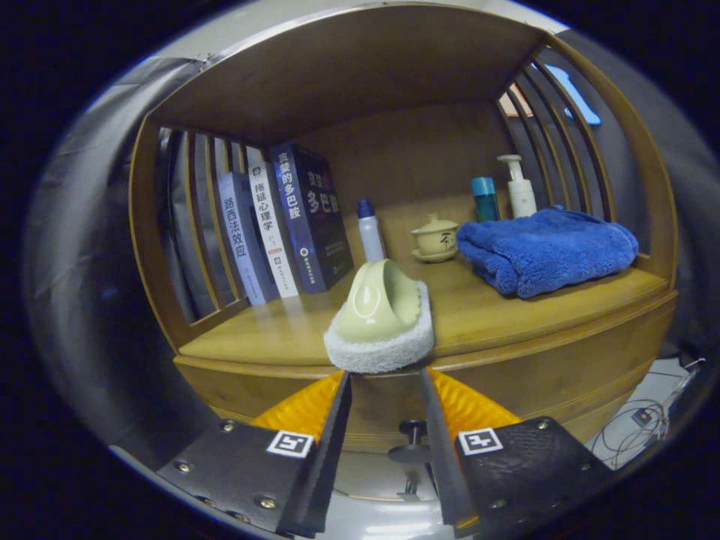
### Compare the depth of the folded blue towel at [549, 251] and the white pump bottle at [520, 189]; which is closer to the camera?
Should be the folded blue towel.

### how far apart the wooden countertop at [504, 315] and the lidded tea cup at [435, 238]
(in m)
approx 0.220 m

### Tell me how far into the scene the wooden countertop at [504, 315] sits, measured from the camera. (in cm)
Roughly 16.0 cm.

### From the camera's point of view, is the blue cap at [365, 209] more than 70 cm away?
No.

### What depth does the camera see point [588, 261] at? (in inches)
Maybe 5.6 in.

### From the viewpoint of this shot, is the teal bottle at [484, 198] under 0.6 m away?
Yes.

